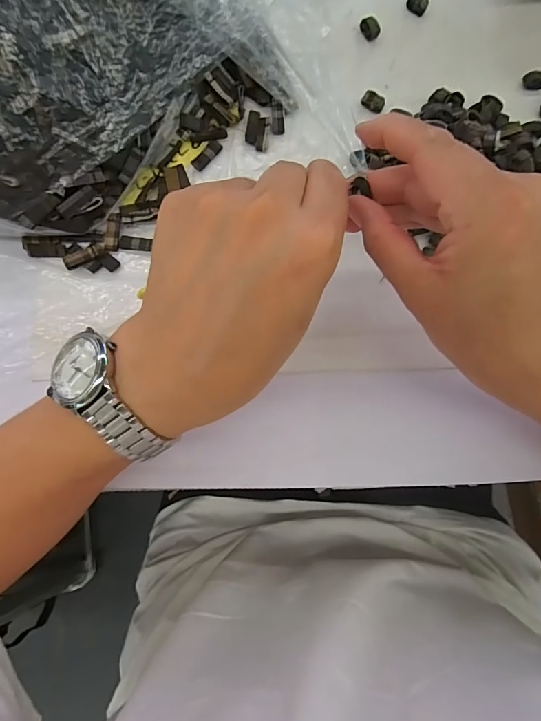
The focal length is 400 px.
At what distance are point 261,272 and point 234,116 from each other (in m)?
0.22

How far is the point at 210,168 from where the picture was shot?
31.8 cm

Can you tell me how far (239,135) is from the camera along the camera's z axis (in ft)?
1.05

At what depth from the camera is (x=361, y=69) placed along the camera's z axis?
336 millimetres

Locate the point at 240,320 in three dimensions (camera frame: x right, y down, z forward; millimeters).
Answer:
(-13, -17, 172)

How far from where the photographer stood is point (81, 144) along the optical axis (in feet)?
0.91

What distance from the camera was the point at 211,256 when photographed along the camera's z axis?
16.8cm

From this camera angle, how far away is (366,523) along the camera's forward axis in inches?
17.02

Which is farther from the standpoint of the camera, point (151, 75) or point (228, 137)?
point (228, 137)

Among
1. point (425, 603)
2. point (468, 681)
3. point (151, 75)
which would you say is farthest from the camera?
point (425, 603)

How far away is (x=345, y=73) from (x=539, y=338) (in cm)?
27.5

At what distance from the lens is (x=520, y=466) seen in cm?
26.6

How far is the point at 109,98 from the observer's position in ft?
0.89

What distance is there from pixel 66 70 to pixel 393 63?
0.836ft

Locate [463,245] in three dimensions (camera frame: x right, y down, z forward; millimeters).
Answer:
(84, -50, 176)

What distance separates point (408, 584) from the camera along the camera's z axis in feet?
1.11

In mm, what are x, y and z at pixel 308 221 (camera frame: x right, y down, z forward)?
(15, -57, 164)

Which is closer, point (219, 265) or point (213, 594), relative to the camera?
point (219, 265)

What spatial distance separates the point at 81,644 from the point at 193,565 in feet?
3.06

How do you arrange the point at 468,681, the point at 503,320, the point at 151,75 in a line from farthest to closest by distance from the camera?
the point at 151,75 → the point at 468,681 → the point at 503,320

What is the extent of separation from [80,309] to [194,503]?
272 millimetres

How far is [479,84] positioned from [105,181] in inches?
12.36

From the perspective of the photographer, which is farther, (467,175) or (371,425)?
(371,425)
